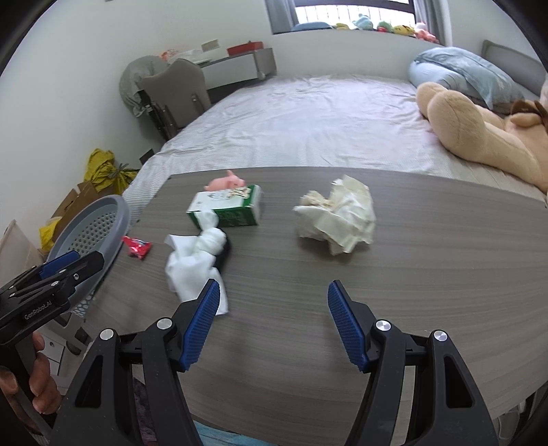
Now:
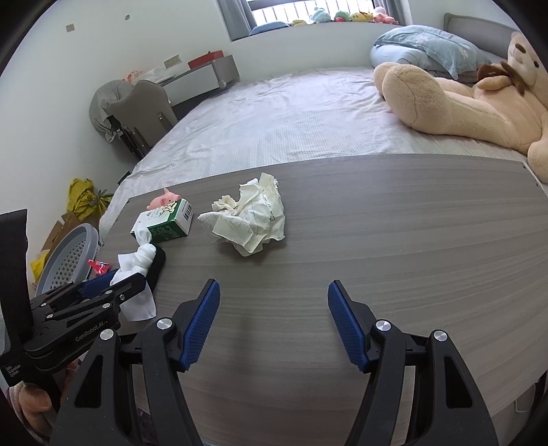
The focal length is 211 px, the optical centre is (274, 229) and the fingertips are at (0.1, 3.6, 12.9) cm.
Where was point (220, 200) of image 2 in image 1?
[309, 195]
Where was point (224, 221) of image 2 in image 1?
[329, 218]
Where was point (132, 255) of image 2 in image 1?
[194, 238]
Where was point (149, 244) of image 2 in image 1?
[216, 229]
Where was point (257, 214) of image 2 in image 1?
[355, 216]
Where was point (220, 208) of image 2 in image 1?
[312, 203]
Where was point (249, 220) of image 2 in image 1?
[349, 220]
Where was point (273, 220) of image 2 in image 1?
[367, 223]
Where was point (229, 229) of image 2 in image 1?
[332, 226]
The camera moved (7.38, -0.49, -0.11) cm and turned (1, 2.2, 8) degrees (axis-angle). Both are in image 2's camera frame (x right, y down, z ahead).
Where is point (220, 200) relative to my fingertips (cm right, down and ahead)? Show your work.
Same point in image 1: (309, 195)
Lens distortion: small
Corrected for the turn = (309, 195) rotated by (-1, -2.2, -8) degrees = (296, 195)
Disparity in x = 296 - 220 = 76 px
Pixels from centre = 296 - 274 = 22 px
Depth = (focal length * move right - pixels from centre * move ahead) / disparity = (211 * 7.38 - 22 * (-0.11)) / 76 = (1557.18 - (-2.42)) / 76 = 1559.6 / 76 = 20.5 cm
Right of the camera: about -5.4 cm
Down from the camera: about -2.9 cm
Offset = (right, down, depth) - fingertips = (-5.4, -2.9, 20.5) - (0.1, 3.6, 12.9) = (-5.5, -6.5, 7.6) cm
Would the fingertips close on that exact spot? no
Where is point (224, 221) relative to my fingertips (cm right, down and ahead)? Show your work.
Same point in image 1: (329, 218)
Lens distortion: small
Corrected for the turn = (329, 218) rotated by (-1, -2.2, -8) degrees = (319, 215)
Disparity in x = 319 - 224 = 95 px
Pixels from centre = 319 - 274 = 45 px
Depth = (focal length * move right - pixels from centre * move ahead) / disparity = (211 * 7.38 - 45 * (-0.11)) / 95 = (1557.18 - (-4.95)) / 95 = 1562.13 / 95 = 16.4 cm
Right of the camera = (x - centre x) * depth / focal length = (224 - 274) * 16.4 / 211 = -3.9 cm
Down from the camera = (y - centre y) * depth / focal length = (221 - 229) * 16.4 / 211 = -0.6 cm
Offset = (right, down, depth) - fingertips = (-3.9, -0.6, 16.4) - (0.1, 3.6, 12.9) = (-4.0, -4.2, 3.5) cm
Would the fingertips close on that exact spot? no
